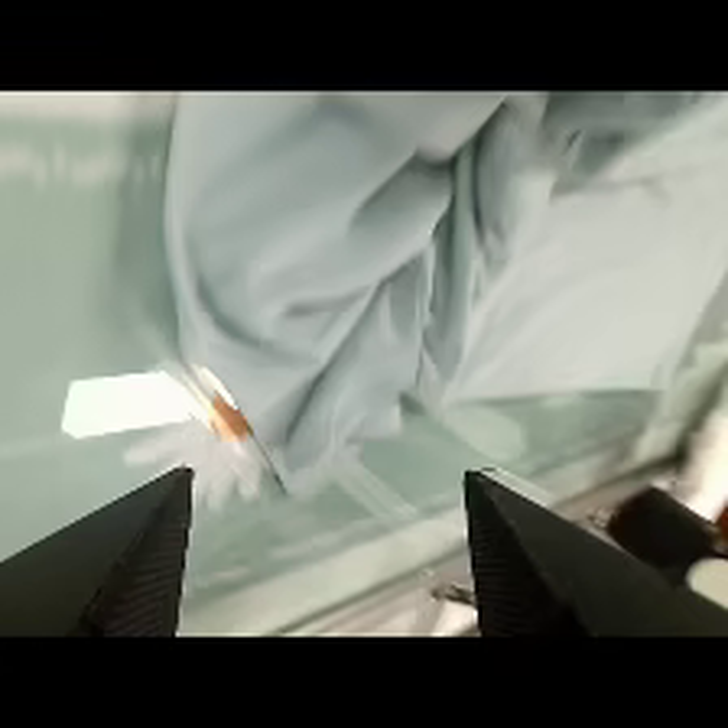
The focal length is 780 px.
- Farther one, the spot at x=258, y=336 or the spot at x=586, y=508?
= spot at x=586, y=508
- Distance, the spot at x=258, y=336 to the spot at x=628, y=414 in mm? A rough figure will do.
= 463
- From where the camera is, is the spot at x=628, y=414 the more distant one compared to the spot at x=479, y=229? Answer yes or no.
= yes
